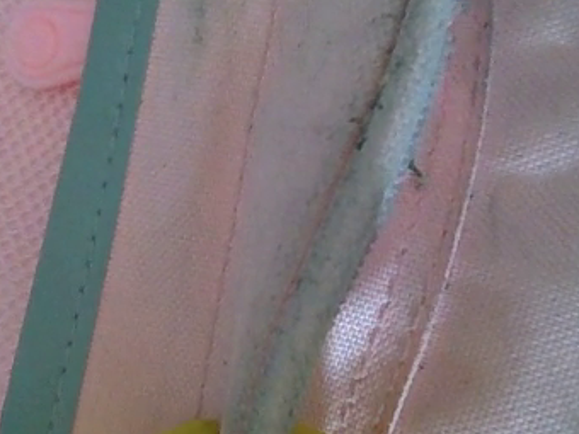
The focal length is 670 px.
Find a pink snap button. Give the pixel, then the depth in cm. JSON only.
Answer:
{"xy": [45, 43], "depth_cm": 10.4}

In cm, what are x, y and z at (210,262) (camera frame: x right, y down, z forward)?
(-1.2, 0.7, 10.0)

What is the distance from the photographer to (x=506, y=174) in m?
0.114

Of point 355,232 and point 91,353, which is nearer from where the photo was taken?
point 355,232

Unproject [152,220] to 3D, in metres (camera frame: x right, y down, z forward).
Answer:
(-0.021, 0.001, 0.102)

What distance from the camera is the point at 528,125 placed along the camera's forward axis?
0.375 feet

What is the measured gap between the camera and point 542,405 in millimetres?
107

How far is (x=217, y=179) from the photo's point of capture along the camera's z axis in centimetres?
10.0

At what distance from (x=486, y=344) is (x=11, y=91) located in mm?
86

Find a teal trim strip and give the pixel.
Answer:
[85,194]

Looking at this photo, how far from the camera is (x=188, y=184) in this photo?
10.1cm

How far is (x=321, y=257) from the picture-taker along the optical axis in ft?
0.239

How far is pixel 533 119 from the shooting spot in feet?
0.376

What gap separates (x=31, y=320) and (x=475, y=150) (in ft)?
0.252

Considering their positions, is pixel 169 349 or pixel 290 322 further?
pixel 169 349

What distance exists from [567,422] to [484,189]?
0.038m

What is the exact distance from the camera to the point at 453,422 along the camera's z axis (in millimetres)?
107
